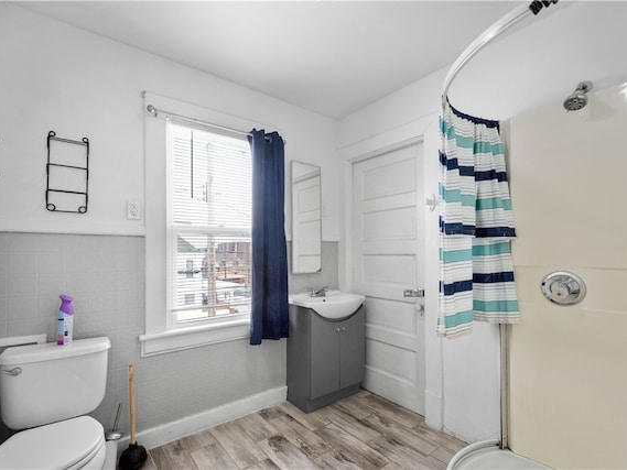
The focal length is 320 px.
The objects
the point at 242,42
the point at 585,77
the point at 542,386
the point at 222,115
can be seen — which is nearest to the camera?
the point at 542,386

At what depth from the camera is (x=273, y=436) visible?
204cm

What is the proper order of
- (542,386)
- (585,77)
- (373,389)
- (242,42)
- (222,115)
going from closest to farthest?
(542,386)
(585,77)
(242,42)
(222,115)
(373,389)

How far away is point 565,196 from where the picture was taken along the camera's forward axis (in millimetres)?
1286

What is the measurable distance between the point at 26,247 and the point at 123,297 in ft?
1.73

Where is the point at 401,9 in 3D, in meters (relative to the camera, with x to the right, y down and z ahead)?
(0.45, -1.17, 1.68)

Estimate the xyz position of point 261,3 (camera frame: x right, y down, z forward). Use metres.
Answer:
(-0.26, -1.17, 1.61)

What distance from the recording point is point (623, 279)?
1.16 metres

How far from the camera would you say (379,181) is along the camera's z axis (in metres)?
2.74

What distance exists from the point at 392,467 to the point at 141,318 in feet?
5.45

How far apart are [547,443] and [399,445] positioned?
89 cm

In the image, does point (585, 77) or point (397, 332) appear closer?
point (585, 77)

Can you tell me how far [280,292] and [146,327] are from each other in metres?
0.90

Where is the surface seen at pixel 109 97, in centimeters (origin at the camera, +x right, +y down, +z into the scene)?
(-119, -80, 184)

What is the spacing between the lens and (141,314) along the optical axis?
1899 millimetres

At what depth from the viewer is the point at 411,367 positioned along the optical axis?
2.44 meters

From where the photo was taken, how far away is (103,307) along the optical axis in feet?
5.79

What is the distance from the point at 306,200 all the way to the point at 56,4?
191cm

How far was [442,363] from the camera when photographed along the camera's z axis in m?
2.16

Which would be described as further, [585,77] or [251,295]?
[251,295]

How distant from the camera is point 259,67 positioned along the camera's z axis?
217cm

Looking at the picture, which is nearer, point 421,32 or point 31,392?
point 31,392

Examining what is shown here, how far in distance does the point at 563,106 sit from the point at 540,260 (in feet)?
2.04
